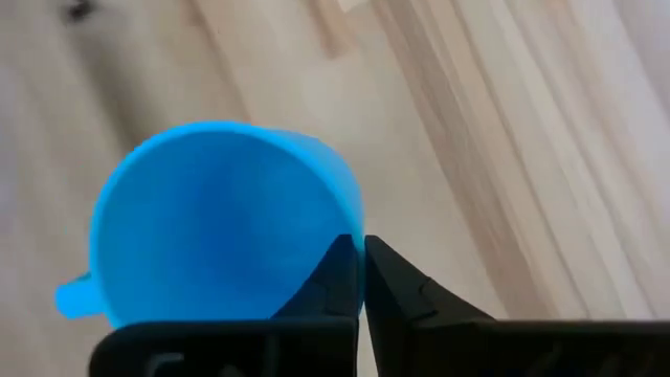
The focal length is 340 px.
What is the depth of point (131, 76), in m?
0.271
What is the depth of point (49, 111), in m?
0.233
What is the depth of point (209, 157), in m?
0.136
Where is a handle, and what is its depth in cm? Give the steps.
Position in the image: (77, 294)
Endpoints: (70, 283), (85, 315)
Apparent size = sqrt((85 - 70)^2 + (315 - 283)^2) = 35 px
Physical size ≈ 1.3 cm
Distance from the camera = focal length * physical size / apparent size = 340 * 1.3 / 35 = 12.6 cm
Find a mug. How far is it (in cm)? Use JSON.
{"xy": [228, 203], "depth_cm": 15.4}
